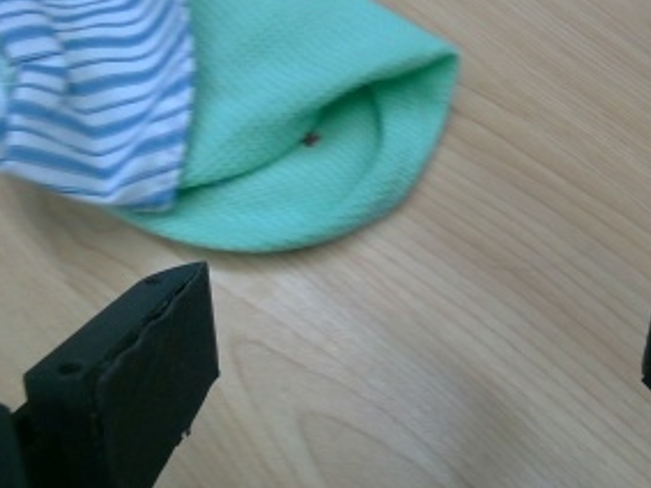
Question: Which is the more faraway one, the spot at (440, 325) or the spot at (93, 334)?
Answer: The spot at (440, 325), it's more distant.

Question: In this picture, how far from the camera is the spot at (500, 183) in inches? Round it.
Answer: 7 in from the camera.

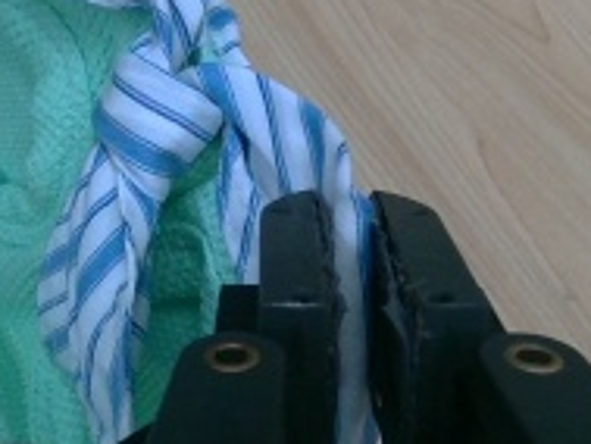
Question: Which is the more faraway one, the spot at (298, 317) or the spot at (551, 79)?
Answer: The spot at (551, 79), it's more distant.

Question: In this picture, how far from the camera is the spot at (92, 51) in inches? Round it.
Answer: 5 in from the camera.

